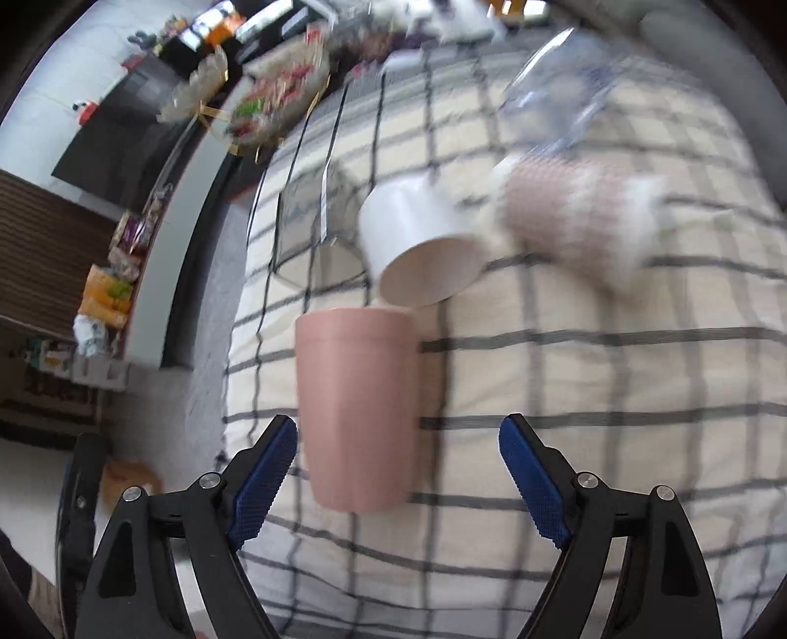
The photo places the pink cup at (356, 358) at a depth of 140 mm.
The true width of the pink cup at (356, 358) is 62 mm.
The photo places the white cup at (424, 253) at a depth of 147 mm.
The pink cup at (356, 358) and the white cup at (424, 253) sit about 61 mm from each other.
